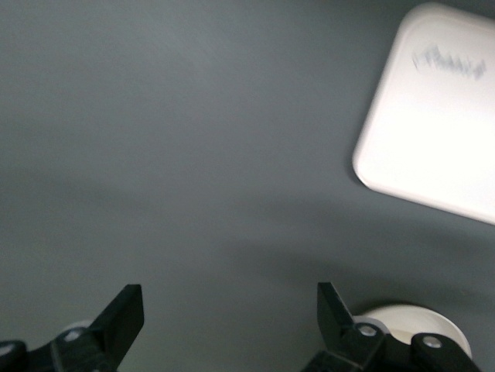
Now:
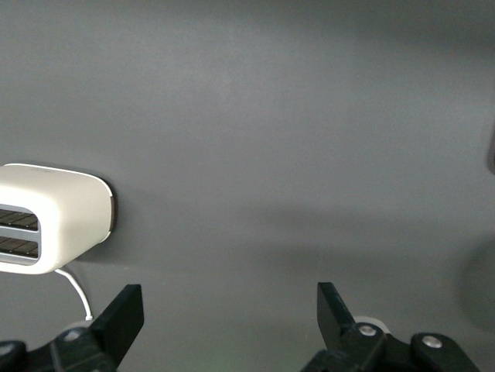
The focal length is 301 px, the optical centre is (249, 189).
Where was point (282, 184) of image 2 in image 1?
[81, 148]
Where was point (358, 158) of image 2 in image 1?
[180, 129]
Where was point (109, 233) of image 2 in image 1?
out of view
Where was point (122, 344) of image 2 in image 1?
on the gripper
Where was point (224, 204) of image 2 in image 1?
[5, 163]
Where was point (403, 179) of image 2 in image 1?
[237, 167]
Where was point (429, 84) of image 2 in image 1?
[280, 43]
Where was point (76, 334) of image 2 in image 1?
on the gripper
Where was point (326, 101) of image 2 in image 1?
[142, 43]
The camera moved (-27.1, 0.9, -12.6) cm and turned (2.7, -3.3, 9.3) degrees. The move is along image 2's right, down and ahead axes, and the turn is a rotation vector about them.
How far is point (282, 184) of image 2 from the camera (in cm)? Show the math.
Match in image 1: (81, 148)
Lens distortion: small
With the camera's turn undone = (81, 148) rotated by (-2.7, 3.3, -9.3) degrees = (100, 189)
Shift in x = 100 - 282 = -182 px
Pixels from centre = 100 - 249 = -149 px
Depth = (focal length * move right - pixels from centre * move ahead) / shift = (301 * (-27.1) - (-149) * (-12.6)) / (-182) = (-8157.1 - 1877.4) / (-182) = -10034.5 / (-182) = 55.1 cm
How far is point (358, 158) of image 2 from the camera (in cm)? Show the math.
Match in image 1: (180, 129)
Lens distortion: small
With the camera's turn undone = (180, 129) rotated by (-2.7, 3.3, -9.3) degrees = (191, 154)
Shift in x = 191 - 358 = -167 px
Pixels from centre = 191 - 249 = -58 px
Depth = (focal length * move right - pixels from centre * move ahead) / shift = (301 * (-27.1) - (-58) * (-12.6)) / (-167) = (-8157.1 - 730.8) / (-167) = -8887.9 / (-167) = 53.2 cm
